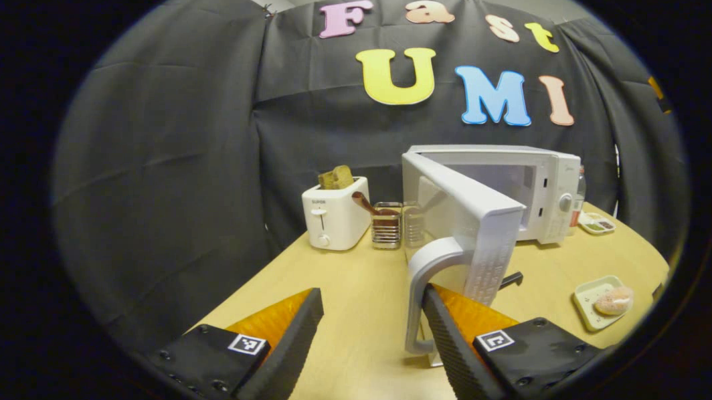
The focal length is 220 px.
Relative to the handle near (419,284), point (299,112) is further back by 70.6 centimetres.
The distance between the lens and point (523,126) is 69.4 centimetres.
Seen from the camera, of point (512,289) and point (395,273) the further one is point (395,273).
Between point (512,289) and the handle near (419,284), the distance is 34.5 centimetres.
Of point (211,316) and point (227,267), the one farther from the camera is point (227,267).
